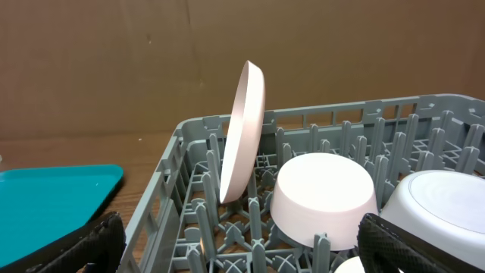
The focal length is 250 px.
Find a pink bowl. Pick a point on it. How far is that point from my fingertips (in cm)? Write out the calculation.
Where the fingertips would meet: at (239, 225), depth ≈ 9.5 cm
Pink bowl: at (324, 198), depth ≈ 24.0 cm
Ahead = object depth − fingertip depth = 24.0 − 9.5 = 14.5 cm
Right of the fingertips ≈ 8.3 cm
Down from the fingertips ≈ 2.7 cm
Total distance = √(ahead² + right² + down²) = √(14.5² + 8.3² + 2.7²) = 16.9 cm
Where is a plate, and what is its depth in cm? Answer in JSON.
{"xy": [244, 130], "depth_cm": 24.1}
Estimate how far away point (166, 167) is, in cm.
32.2
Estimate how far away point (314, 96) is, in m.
0.593
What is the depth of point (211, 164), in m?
0.345
